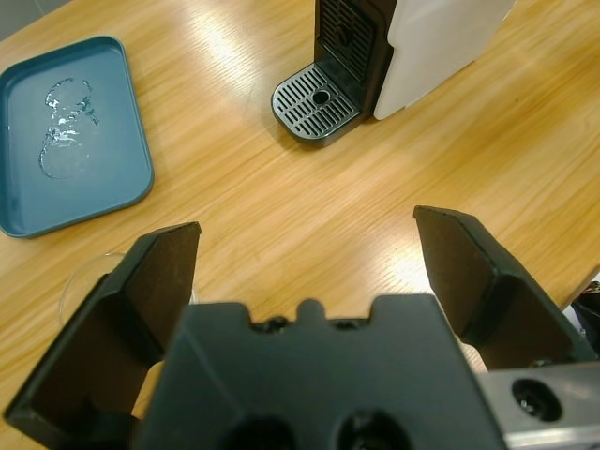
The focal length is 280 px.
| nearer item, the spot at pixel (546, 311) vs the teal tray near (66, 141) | The spot at pixel (546, 311) |
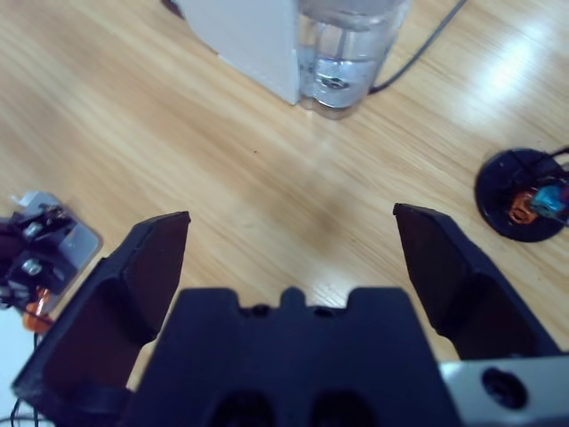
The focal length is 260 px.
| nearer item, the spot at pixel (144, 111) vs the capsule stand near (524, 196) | The capsule stand near (524, 196) |
